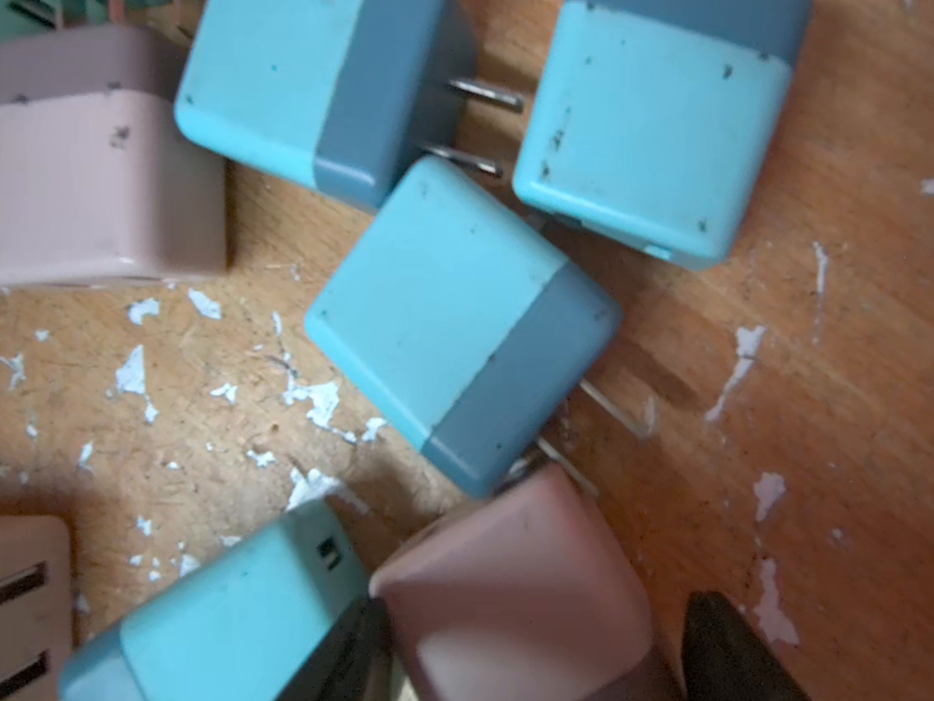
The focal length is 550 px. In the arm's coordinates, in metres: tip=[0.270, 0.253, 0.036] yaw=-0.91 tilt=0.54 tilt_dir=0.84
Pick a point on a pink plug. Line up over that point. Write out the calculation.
Pink plug: at (534, 657)
Where the gripper would land: (540, 625)
Gap right in the image ≈ 0.000 m
Gap up in the image ≈ 0.001 m
Image right, in the arm's axes = (cos(yaw), sin(yaw)) = (cos(-0.91), sin(-0.91)) = (0.614, -0.790)
Image up, in the arm's axes = (-sin(yaw), cos(yaw)) = (0.790, 0.614)
Move = gap right * image right + gap up * image up = 0.000 * (0.614, -0.790) + 0.001 * (0.790, 0.614) = (0.001, 0.001) m
New position = tip + move = (0.270, 0.253) + (0.001, 0.001) = (0.271, 0.254) m
Length of the move = sqrt(0.001^2 + 0.001^2) = 0.001 m
Lined up to begin with (within 0.02 m)? 0.001 < 0.02, so yes
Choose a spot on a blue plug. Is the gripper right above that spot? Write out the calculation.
Blue plug: at (217, 651)
Where the gripper would land: (540, 625)
Gap right in the image ≈ -0.059 m
Gap up in the image ≈ -0.007 m
Image right, in the arm's axes = (cos(yaw), sin(yaw)) = (cos(-0.91), sin(-0.91)) = (0.614, -0.790)
Image up, in the arm's axes = (-sin(yaw), cos(yaw)) = (0.790, 0.614)
Move = gap right * image right + gap up * image up = -0.059 * (0.614, -0.790) + (-0.007) * (0.790, 0.614) = (-0.042, 0.042) m
New position = tip + move = (0.270, 0.253) + (-0.042, 0.042) = (0.228, 0.295) m
Length of the move = sqrt((-0.042)^2 + 0.042^2) = 0.059 m
Lined up (within 0.02 m)? 0.059 >= 0.02, so no
